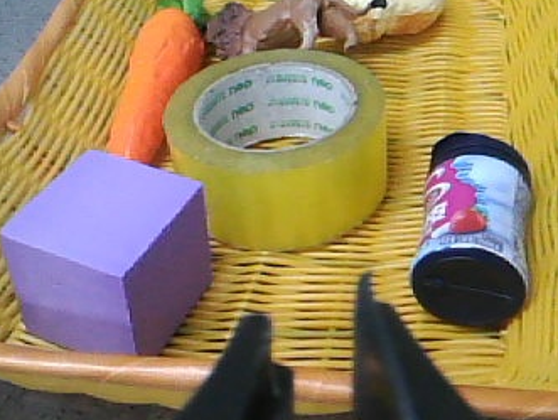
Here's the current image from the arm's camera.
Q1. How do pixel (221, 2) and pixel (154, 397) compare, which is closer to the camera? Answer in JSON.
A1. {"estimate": "pixel (154, 397)"}

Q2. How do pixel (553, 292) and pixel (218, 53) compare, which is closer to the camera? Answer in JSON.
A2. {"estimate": "pixel (553, 292)"}

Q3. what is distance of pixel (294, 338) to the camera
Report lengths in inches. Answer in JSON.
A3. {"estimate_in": 14.4}

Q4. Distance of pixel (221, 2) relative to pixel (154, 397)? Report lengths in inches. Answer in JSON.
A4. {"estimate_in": 13.0}

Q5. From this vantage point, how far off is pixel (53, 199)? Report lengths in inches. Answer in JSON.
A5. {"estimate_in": 13.6}

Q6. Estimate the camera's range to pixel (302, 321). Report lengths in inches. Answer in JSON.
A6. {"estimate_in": 14.7}

